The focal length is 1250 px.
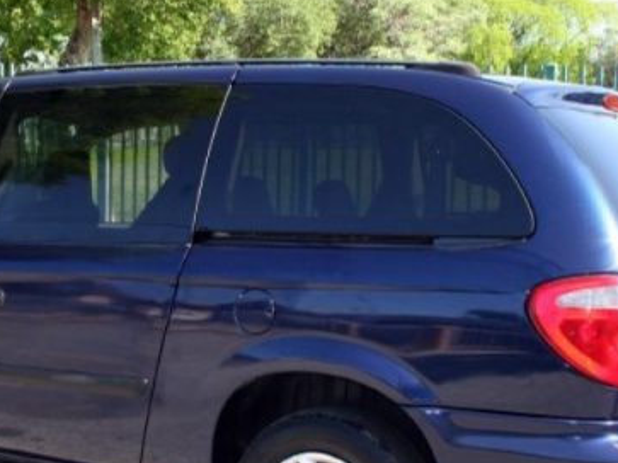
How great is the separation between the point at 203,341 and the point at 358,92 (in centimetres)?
106

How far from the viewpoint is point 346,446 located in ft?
13.9

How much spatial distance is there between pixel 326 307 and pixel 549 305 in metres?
0.75

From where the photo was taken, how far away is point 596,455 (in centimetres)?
395

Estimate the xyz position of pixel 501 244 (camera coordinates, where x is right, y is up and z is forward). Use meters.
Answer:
(0.62, -0.04, 4.11)

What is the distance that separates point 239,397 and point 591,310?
131cm

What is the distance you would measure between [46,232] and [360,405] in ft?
4.92

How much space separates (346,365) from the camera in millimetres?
4224

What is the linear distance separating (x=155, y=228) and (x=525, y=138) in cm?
142

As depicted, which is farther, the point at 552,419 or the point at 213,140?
the point at 213,140

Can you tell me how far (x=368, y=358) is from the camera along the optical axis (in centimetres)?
421

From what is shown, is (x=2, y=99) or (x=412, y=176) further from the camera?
(x=2, y=99)

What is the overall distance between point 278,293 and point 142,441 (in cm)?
84

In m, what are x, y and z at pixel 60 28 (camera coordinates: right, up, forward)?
(-5.98, 4.90, 29.60)

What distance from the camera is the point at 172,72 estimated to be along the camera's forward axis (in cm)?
498

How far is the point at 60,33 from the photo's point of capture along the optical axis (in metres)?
30.5

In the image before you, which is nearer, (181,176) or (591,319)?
(591,319)

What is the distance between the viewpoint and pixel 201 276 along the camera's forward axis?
178 inches

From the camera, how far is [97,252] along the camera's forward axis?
480 cm

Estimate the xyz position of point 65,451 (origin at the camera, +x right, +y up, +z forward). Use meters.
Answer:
(-0.96, -0.87, 4.89)

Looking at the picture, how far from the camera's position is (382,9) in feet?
236
